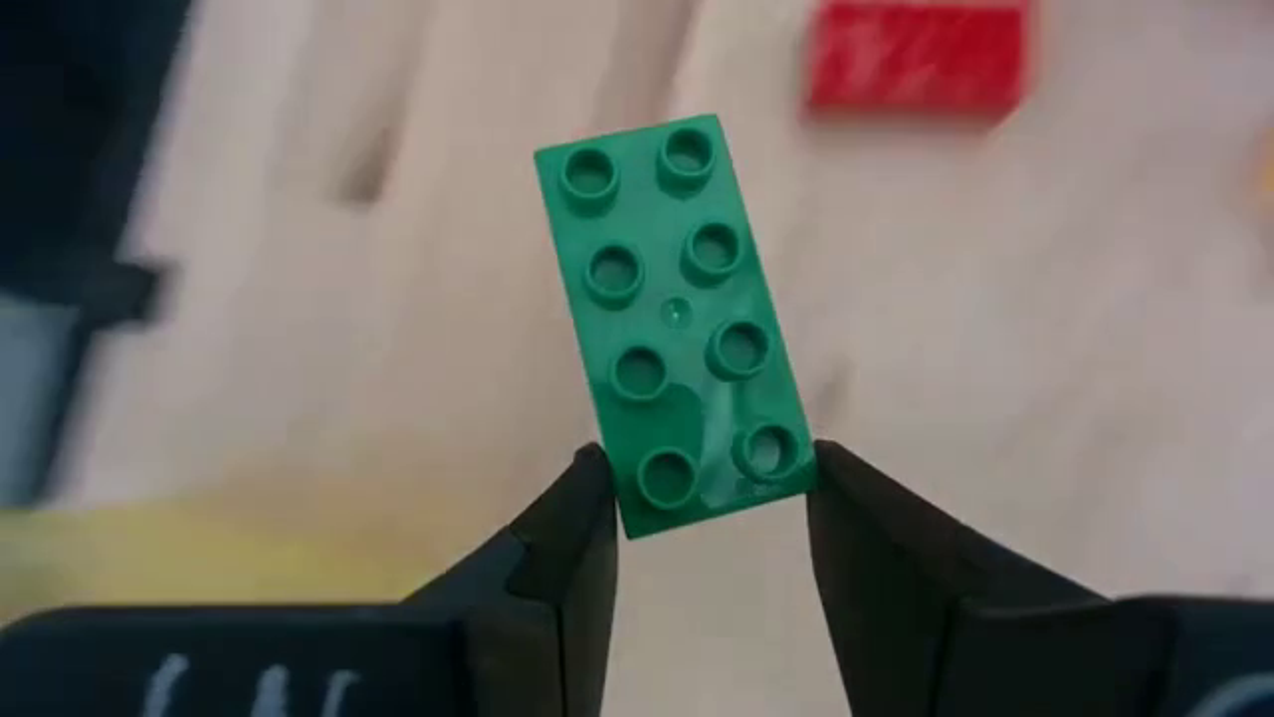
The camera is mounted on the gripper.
If you're looking at the red block at column 930, row 58 in the image and want to look at the green block at column 697, row 401 next, which way do you shift your gaze, right or left? Left.
If a portrait-mode effect kept the foreground crisp and blurred the background, which of the green block at column 697, row 401 or the red block at column 930, row 58 would end up blurrier? The red block.
Which side of the green block at column 697, row 401, right or left in the image, would need padding to protect it from a sideways knock against the red block at column 930, row 58? Right.
Trimming the image from the top edge downward, which of the green block at column 697, row 401 or the red block at column 930, row 58 stays visible longer? The green block.
